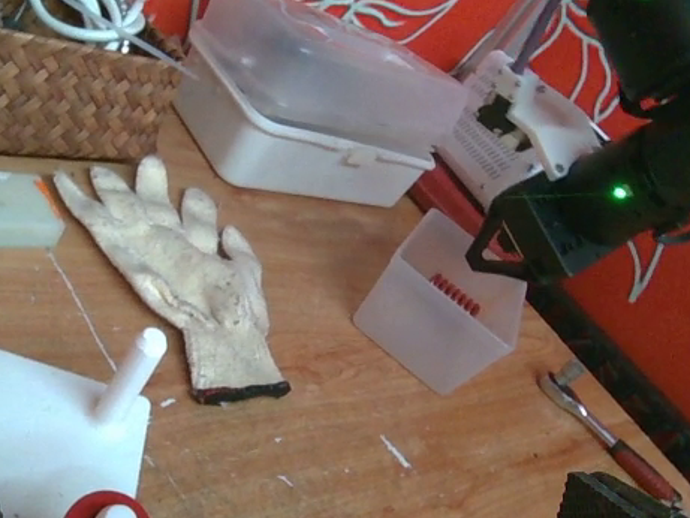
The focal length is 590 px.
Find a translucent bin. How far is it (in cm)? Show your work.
Location: (445, 334)
Endpoints: (391, 262), (502, 355)
Size in the image = √((502 − 391)² + (355 − 262)²) = 145 px
Actual size ≈ 10.3 cm
Distance from the camera = focal length × actual size / size in the image = 590 × 10.3 / 145 = 41.9 cm
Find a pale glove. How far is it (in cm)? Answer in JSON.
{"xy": [208, 294], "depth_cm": 37.6}
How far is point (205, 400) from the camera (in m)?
0.321
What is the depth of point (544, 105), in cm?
37.4
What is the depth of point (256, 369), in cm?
35.7
